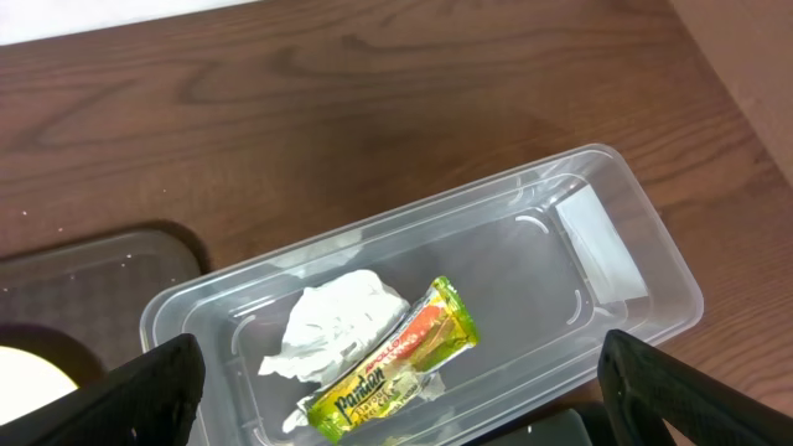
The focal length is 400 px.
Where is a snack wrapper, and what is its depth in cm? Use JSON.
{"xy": [436, 333], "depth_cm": 28.1}
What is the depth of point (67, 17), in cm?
36.2
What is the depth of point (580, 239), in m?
0.328
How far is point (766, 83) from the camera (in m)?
0.400
